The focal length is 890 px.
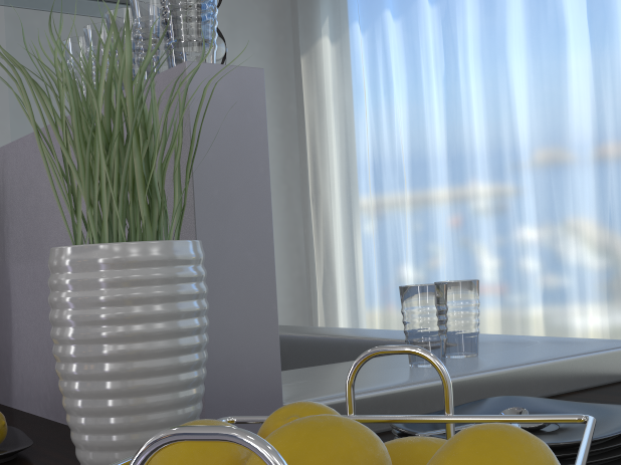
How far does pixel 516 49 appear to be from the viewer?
175 inches

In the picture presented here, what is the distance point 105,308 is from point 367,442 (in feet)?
1.65

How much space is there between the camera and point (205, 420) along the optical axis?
0.39 m

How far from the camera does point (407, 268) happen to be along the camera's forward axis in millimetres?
5211

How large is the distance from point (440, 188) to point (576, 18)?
1.24 metres

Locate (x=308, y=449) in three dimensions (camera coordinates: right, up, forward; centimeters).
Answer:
(0, -8, 33)

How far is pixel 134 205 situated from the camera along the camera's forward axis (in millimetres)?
857

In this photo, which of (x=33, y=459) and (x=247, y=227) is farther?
(x=33, y=459)

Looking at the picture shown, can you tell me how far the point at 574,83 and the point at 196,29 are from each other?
3.45 metres

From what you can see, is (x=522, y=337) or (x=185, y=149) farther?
(x=522, y=337)

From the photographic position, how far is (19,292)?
59.1 inches

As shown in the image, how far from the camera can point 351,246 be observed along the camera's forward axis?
5602mm

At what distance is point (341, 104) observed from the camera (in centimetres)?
564

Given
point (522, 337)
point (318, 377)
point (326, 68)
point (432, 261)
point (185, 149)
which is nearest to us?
point (185, 149)

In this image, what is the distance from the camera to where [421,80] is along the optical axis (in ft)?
16.7

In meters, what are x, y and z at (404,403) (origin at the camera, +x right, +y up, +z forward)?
(0.12, -0.22, 1.13)

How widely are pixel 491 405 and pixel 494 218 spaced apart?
3.65 meters

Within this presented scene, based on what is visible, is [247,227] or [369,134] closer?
[247,227]

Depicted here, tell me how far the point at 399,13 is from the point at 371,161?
0.88 meters

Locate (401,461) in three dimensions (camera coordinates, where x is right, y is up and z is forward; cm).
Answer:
(4, -10, 38)

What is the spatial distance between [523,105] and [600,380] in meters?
3.21

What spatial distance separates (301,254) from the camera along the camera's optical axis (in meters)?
6.19

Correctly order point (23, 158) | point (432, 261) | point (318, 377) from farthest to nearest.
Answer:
point (432, 261), point (23, 158), point (318, 377)
